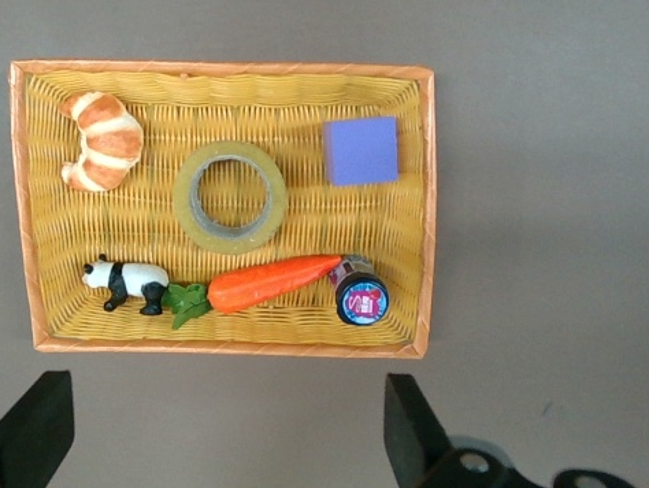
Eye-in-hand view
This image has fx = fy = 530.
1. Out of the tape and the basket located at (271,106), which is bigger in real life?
basket
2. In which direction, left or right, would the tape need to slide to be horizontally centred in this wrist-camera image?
right
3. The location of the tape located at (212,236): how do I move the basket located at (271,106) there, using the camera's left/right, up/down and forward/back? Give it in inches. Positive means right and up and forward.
-2.3, -5.3, -1.2
